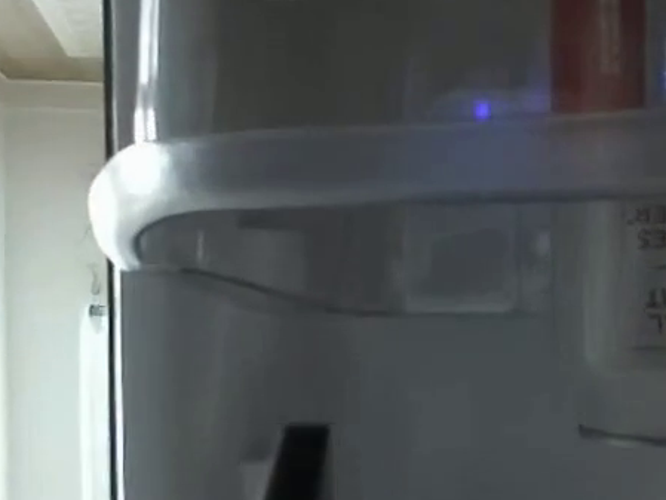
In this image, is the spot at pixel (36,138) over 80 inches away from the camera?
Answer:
yes
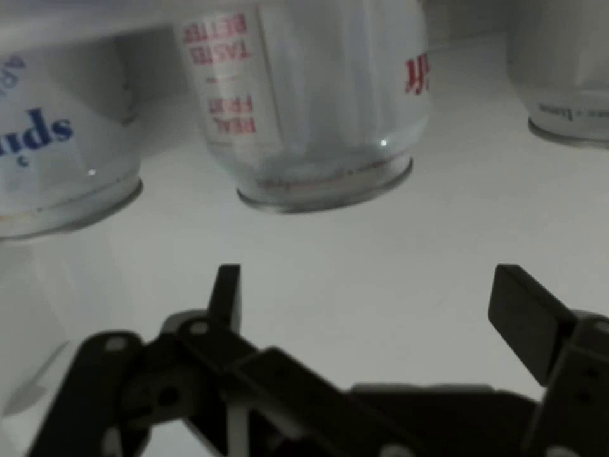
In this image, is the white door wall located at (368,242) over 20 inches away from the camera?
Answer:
no
